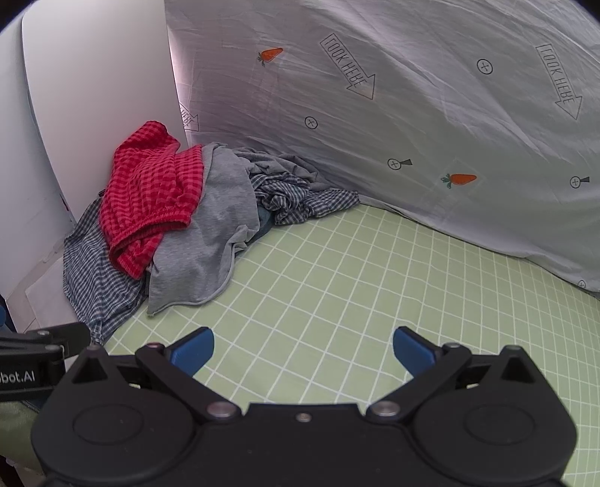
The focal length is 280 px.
Point (225,343) vs point (358,131), which is nearer the lens?
point (225,343)
Which is nearest the camera out of point (146,315) and point (91,169)?
point (146,315)
What is the distance between the camera and point (250,56)? Use meters. No need to be exact.
0.51 meters
In this picture, how far from the camera is point (285,211)? Use meters. No need to be exact.
0.50 meters
How far back from the lens is point (347,226)? Use meters. No need to be exact.
0.55 meters
Roughly how far is point (358,131) from point (285,211) in the actual scene? Use meters. No need to be exact.
0.22 meters
Based on this photo, what's the distance between point (347,226) and point (146,315)? Use meters. No need to be exact.
0.40 meters
